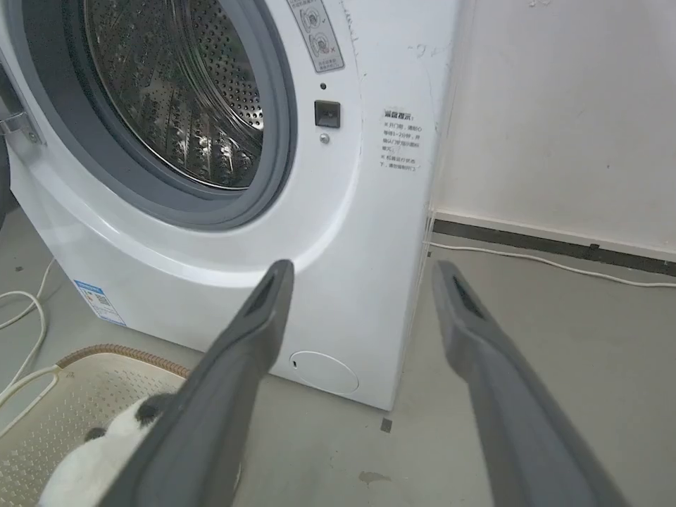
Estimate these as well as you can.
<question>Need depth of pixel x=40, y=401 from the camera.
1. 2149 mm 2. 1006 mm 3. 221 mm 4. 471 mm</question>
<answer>4</answer>
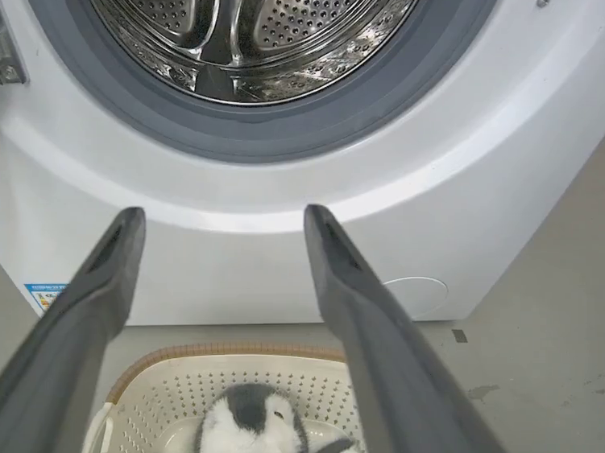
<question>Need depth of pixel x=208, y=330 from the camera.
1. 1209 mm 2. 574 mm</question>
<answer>2</answer>
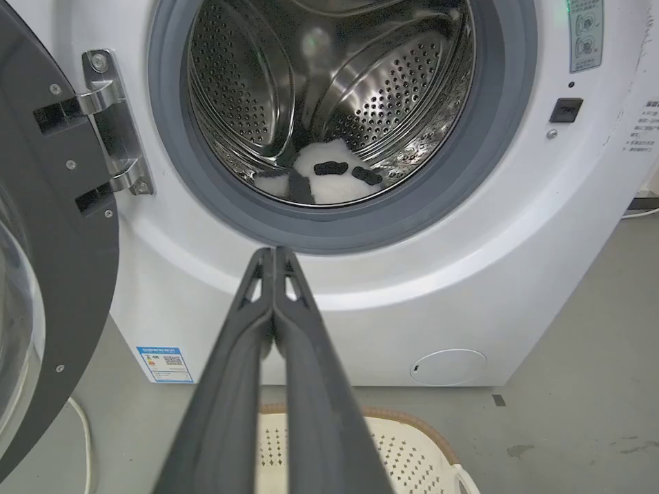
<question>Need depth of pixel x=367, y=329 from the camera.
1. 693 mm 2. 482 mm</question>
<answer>2</answer>
